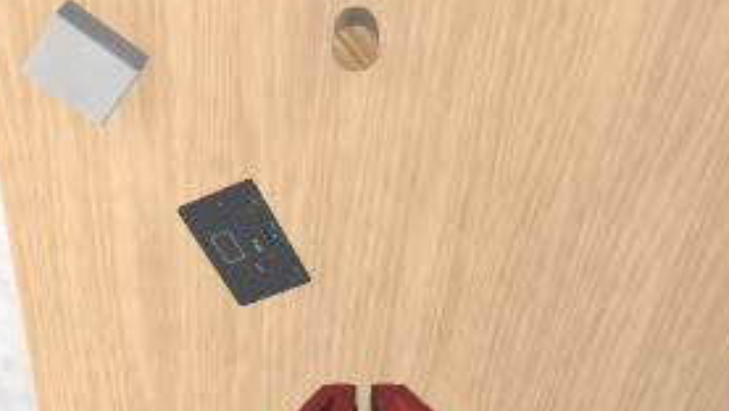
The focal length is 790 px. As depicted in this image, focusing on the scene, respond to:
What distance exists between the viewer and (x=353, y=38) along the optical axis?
402mm

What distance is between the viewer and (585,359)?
1.832 ft

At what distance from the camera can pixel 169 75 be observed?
17.36 inches

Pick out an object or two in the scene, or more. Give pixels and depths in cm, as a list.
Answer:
- cylinder [356,40]: 40.3 cm
- card [243,243]: 50.1 cm
- block [85,61]: 41.0 cm

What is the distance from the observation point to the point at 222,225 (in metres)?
0.493

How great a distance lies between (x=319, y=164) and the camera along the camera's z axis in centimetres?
47.3

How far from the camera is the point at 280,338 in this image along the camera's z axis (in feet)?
1.786

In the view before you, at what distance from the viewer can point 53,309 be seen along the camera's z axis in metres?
0.528
